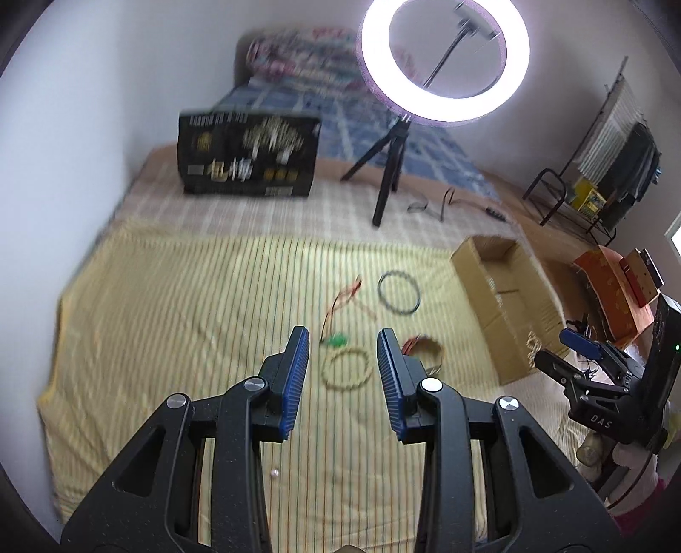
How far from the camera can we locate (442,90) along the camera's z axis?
1299 mm

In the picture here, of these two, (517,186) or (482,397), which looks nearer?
(482,397)

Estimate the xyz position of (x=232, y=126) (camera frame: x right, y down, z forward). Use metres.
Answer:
(-0.170, -0.222, 0.340)

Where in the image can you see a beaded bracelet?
(346, 370)

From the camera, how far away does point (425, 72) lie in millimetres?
1208

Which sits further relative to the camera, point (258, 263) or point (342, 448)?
point (258, 263)

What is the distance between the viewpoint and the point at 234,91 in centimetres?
82.1

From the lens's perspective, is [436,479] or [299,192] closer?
[436,479]

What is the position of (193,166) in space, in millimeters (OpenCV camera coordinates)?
(-240, -166, 354)

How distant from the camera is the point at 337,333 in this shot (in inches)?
12.48

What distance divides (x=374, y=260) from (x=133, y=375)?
373 mm

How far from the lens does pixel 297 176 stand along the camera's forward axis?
0.422 m

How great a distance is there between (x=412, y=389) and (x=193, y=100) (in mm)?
822

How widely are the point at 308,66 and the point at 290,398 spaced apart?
113.8 cm

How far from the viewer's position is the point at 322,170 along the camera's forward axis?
0.529 m

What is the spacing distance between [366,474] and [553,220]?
2394mm

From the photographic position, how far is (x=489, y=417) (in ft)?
0.207

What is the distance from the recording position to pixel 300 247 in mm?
382
